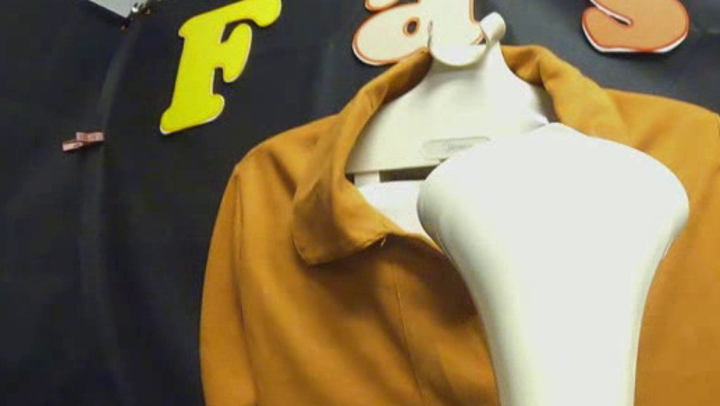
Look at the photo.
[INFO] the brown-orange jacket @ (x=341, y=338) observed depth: 29.1 centimeters
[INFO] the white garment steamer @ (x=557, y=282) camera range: 10.5 centimeters
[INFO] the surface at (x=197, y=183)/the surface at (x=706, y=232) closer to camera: the surface at (x=706, y=232)
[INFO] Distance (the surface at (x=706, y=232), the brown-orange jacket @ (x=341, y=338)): 25.1 centimeters
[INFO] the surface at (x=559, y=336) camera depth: 10.1 centimeters
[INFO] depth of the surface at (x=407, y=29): 73.8 centimeters
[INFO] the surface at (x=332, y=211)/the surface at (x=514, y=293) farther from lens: the surface at (x=332, y=211)
